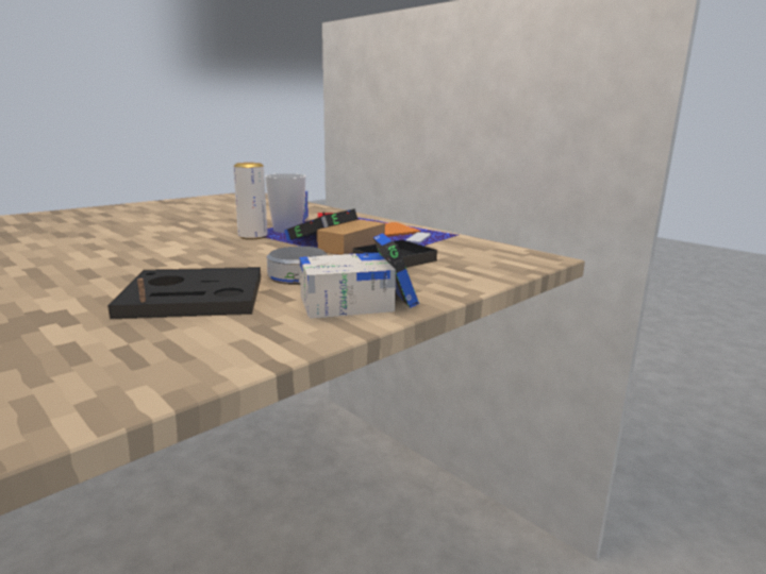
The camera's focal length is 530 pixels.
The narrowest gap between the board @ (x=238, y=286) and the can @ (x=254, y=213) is 23.3 cm.
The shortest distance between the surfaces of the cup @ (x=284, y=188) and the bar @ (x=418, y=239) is 21.7 cm.
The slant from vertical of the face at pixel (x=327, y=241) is 0 degrees.
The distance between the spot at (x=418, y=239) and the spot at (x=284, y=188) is 26.7 cm.
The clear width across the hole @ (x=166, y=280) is 4.4 cm.
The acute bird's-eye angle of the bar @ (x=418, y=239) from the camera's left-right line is 69 degrees.
